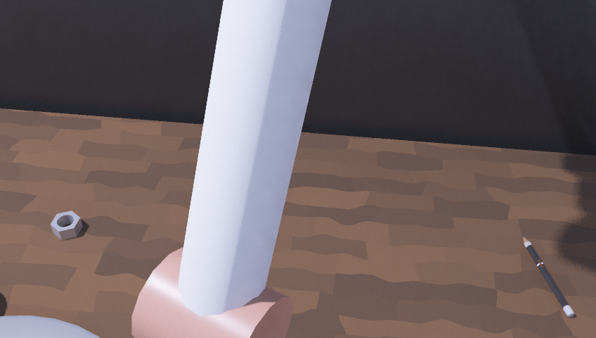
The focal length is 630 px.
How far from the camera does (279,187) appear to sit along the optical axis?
12.39 inches

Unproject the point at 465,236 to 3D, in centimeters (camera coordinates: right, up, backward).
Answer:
(17.7, -7.2, -66.2)

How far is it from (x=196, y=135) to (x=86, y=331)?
296 millimetres

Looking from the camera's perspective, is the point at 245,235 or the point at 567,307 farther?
the point at 567,307

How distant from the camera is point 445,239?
65.9 cm

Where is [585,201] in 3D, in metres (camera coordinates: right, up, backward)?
(0.323, -0.037, -0.705)

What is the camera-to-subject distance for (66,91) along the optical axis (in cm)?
78.9

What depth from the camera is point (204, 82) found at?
0.76 meters

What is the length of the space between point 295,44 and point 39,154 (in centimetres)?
55.1

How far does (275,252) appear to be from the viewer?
0.64 meters

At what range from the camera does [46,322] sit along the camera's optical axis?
0.55 metres

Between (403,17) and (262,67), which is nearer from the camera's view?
(262,67)

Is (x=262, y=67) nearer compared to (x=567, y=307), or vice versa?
(x=262, y=67)

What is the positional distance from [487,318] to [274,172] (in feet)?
1.20

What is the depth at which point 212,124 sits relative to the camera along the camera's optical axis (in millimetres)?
301

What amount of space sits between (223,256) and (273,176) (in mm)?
50

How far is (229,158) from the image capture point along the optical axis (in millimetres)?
299

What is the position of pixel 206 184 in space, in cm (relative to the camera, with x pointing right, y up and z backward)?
(-4.5, -0.7, -31.0)

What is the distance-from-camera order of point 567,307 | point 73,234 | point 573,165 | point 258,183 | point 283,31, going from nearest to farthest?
1. point 283,31
2. point 258,183
3. point 567,307
4. point 73,234
5. point 573,165

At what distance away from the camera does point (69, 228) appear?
0.64m

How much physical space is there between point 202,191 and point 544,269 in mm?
436

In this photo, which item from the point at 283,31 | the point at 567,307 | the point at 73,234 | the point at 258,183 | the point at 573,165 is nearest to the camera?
the point at 283,31

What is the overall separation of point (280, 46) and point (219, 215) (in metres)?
0.09
